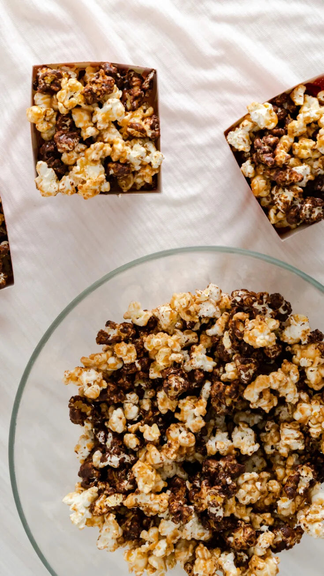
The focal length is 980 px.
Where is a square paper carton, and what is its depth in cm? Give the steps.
Position in the image: (150, 102)
Edges: (36, 65), (161, 169)
Size in the image = sqrt((161 - 36)^2 + (169 - 65)^2) = 163 px
Physical size: about 11.7 cm
Depth = focal length * physical size / size in the image = 980 * 11.7 / 163 = 70.3 cm
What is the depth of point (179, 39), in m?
0.76
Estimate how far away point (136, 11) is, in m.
0.76
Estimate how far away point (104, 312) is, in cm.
74.0
